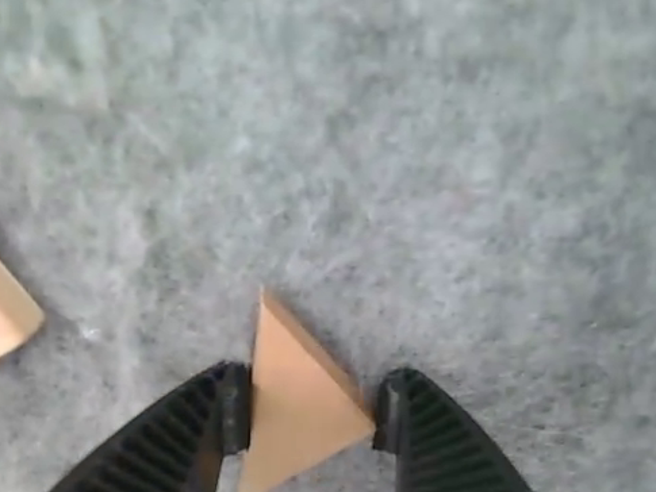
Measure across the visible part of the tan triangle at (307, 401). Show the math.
Real size ≈ 2.4 cm
Opposite edges: (253, 395), (370, 408)
Size in pixels = √((370 − 253)² + (408 − 395)²) = 118 px
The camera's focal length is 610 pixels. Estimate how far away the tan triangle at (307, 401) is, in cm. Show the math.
Depth = focal length × real size ÷ size in pixels = 610 × 2.4 ÷ 118 = 12.4 cm
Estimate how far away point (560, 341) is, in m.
0.116
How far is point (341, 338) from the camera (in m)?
0.116
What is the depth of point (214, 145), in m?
0.099
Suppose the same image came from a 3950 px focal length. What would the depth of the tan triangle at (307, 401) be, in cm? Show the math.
Depth = focal length × real size ÷ size in pixels = 3950 × 2.4 ÷ 118 = 80.3 cm
